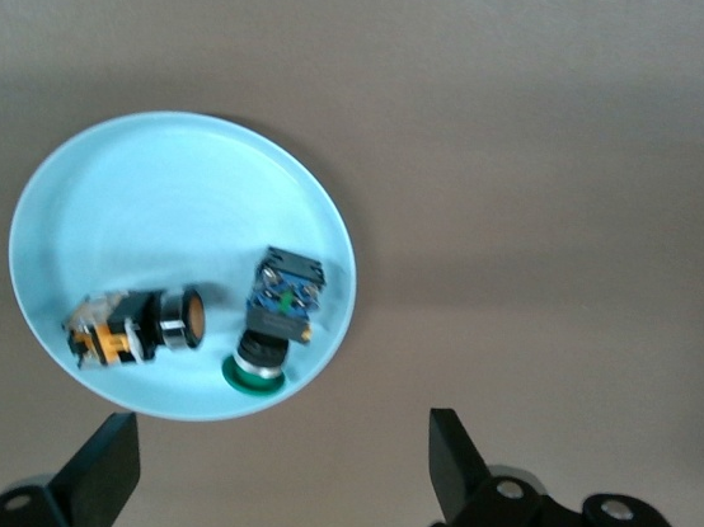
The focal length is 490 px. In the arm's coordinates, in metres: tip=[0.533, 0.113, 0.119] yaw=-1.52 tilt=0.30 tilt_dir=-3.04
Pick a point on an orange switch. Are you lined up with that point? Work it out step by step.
Orange switch: pixel (137, 328)
Going straight down, the gripper lands at: (294, 280)
Offset right in the image: about -0.081 m
Offset up in the image: about -0.019 m
Image right, in the arm's axes = (cos(yaw), sin(yaw)) = (cos(-1.52), sin(-1.52)) = (0.051, -0.999)
Image up, in the arm's axes = (-sin(yaw), cos(yaw)) = (0.999, 0.051)
Move = offset right * image right + offset up * image up = -0.081 * (0.051, -0.999) + (-0.019) * (0.999, 0.051) = (-0.023, 0.080) m
New position = tip + move = (0.533, 0.113) + (-0.023, 0.080) = (0.510, 0.193) m
Distance to move = sqrt((-0.023)^2 + 0.080^2) = 0.083 m
Lined up (within 0.02 m)? 0.083 >= 0.02, so no
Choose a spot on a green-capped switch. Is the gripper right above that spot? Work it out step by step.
Green-capped switch: pixel (273, 320)
Going straight down, the gripper lands at: (294, 280)
Offset right in the image: about -0.012 m
Offset up in the image: about -0.021 m
Image right, in the arm's axes = (cos(yaw), sin(yaw)) = (cos(-1.52), sin(-1.52)) = (0.051, -0.999)
Image up, in the arm's axes = (-sin(yaw), cos(yaw)) = (0.999, 0.051)
Move = offset right * image right + offset up * image up = -0.012 * (0.051, -0.999) + (-0.021) * (0.999, 0.051) = (-0.022, 0.011) m
New position = tip + move = (0.533, 0.113) + (-0.022, 0.011) = (0.511, 0.124) m
Distance to move = sqrt((-0.022)^2 + 0.011^2) = 0.025 m
Lined up (within 0.02 m)? 0.025 >= 0.02, so no
